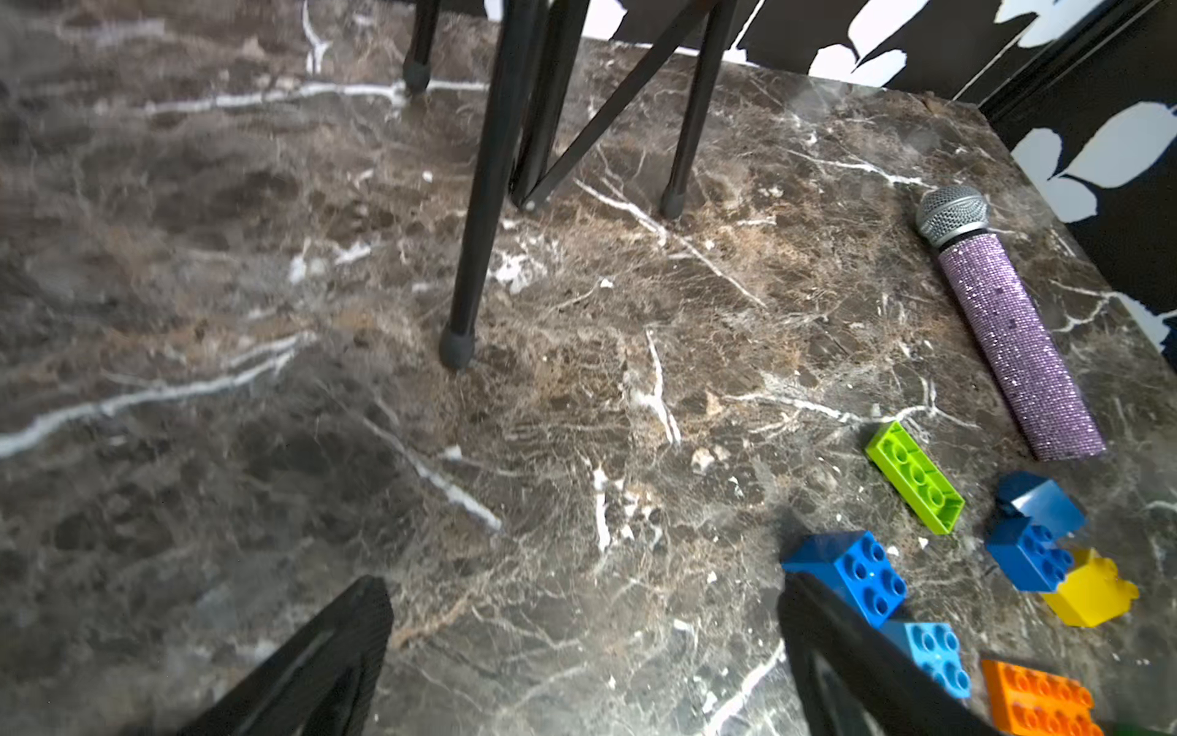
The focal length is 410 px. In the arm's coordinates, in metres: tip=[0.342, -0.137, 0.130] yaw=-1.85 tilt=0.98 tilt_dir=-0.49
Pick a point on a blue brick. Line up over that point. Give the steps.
Blue brick: pixel (853, 566)
Where the gripper would land: (507, 587)
Error right in the image ≈ 0.161 m
Error up in the image ≈ 0.008 m
Image right, in the arm's axes = (cos(yaw), sin(yaw)) = (cos(-1.85), sin(-1.85)) = (-0.276, -0.961)
Image up, in the arm's axes = (-sin(yaw), cos(yaw)) = (0.961, -0.276)
Move = error right × image right + error up × image up = 0.161 × (-0.276, -0.961) + 0.008 × (0.961, -0.276) = (-0.037, -0.157) m
Target = tip + move = (0.342, -0.137) + (-0.037, -0.157) = (0.305, -0.294) m
Length of the move = √((-0.037)² + (-0.157)²) = 0.161 m
Lined up before moving (within 0.02 m)? 0.161 ≥ 0.02, so no
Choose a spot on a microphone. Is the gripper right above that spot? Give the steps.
Microphone: pixel (1011, 338)
Where the gripper would land: (507, 587)
Error right in the image ≈ 0.397 m
Error up in the image ≈ 0.167 m
Image right, in the arm's axes = (cos(yaw), sin(yaw)) = (cos(-1.85), sin(-1.85)) = (-0.276, -0.961)
Image up, in the arm's axes = (-sin(yaw), cos(yaw)) = (0.961, -0.276)
Move = error right × image right + error up × image up = 0.397 × (-0.276, -0.961) + 0.167 × (0.961, -0.276) = (0.051, -0.428) m
Target = tip + move = (0.342, -0.137) + (0.051, -0.428) = (0.393, -0.565) m
Length of the move = √(0.051² + (-0.428)²) = 0.431 m
Lined up (within 0.02 m)? 0.431 ≥ 0.02, so no
